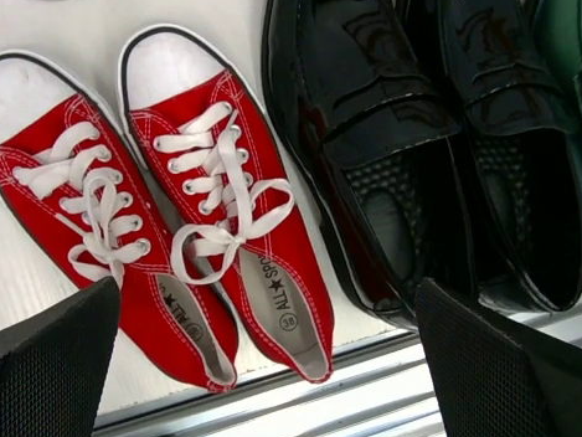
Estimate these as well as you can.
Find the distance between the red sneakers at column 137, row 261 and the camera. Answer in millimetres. I'd estimate 275 millimetres.
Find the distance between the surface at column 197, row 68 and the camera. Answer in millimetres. I'd estimate 304 millimetres.
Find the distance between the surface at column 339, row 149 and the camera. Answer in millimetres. I'd estimate 297 millimetres.
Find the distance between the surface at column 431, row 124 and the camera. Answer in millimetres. I'd estimate 287 millimetres.
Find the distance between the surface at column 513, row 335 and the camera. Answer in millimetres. I'd estimate 99 millimetres.
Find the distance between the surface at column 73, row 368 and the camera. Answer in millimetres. I'd estimate 112 millimetres.
